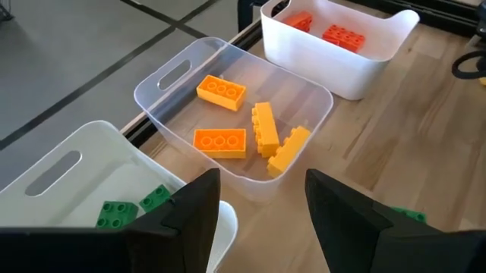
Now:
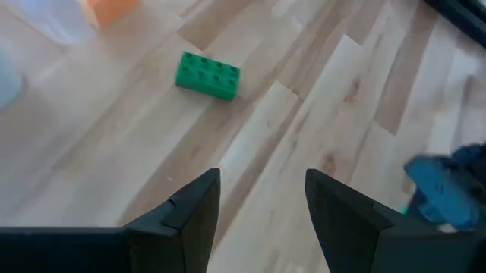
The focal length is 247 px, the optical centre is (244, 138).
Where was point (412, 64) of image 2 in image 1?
out of view
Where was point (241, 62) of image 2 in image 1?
[415, 199]
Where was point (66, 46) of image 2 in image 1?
[257, 202]
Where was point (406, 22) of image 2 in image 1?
out of view
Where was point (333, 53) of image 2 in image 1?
out of view
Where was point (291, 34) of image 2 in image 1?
[459, 158]
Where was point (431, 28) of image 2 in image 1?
out of view
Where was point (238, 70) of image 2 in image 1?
[424, 217]
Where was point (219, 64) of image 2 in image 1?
[401, 212]
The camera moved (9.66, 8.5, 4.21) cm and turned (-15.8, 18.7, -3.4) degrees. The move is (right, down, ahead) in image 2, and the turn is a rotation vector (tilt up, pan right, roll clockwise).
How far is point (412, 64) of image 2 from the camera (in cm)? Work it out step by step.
Same point in image 1: out of view, so can't triangulate
Depth ≈ 38.6 cm
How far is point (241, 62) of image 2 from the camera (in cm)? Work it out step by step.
Same point in image 1: (415, 199)
Lens distortion: small
With the camera's turn undone = (415, 199) rotated by (15.8, -18.7, 3.4) degrees = (310, 132)
Disparity in y = 132 - 62 = 70 px
Pixels from centre = 132 - 138 = -6 px
Depth = (focal length * move down - pixels from centre * move ahead) / disparity = (247 * 8.5 - (-6) * 4.21) / 70 = (2099.5 - (-25.26)) / 70 = 2124.76 / 70 = 30.4 cm
